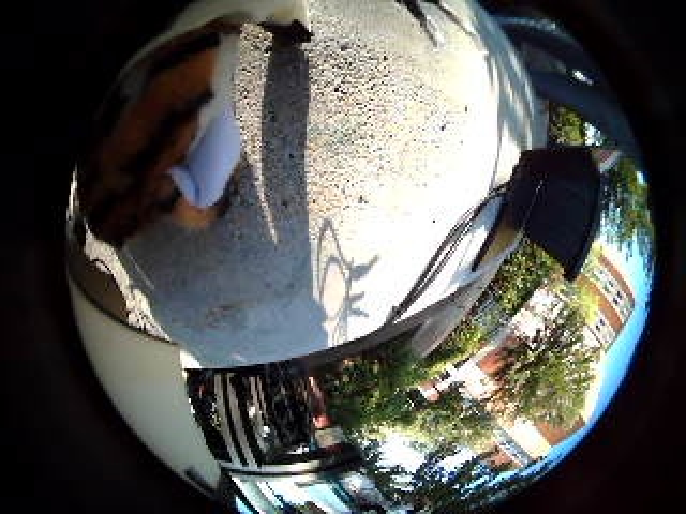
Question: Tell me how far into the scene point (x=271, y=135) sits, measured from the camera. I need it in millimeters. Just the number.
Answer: 60

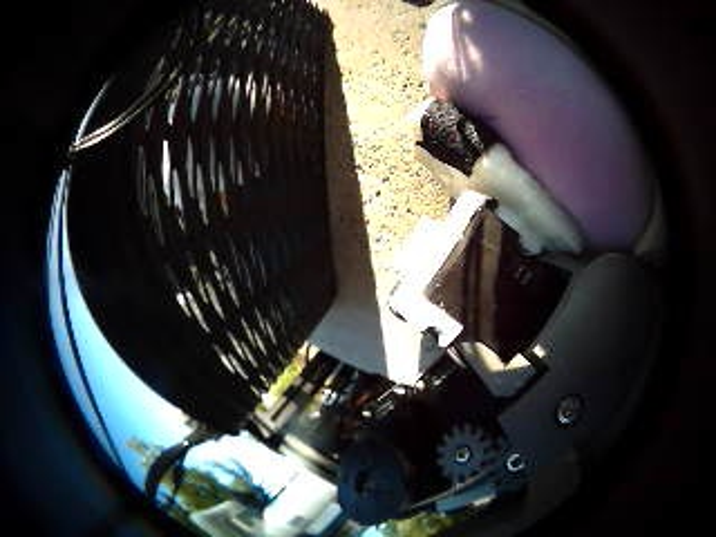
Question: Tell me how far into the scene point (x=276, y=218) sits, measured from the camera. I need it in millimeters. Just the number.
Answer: 81

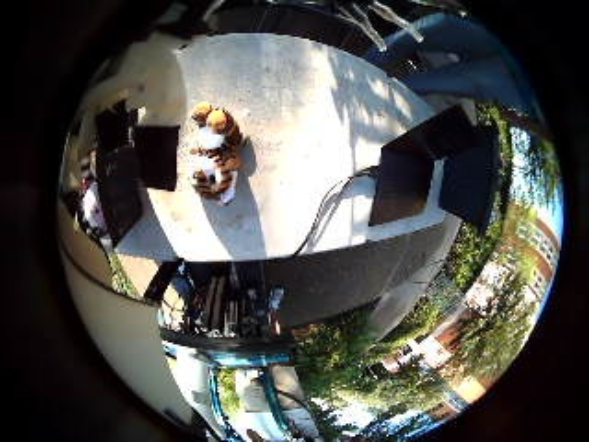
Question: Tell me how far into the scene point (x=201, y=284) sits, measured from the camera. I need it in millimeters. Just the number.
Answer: 430

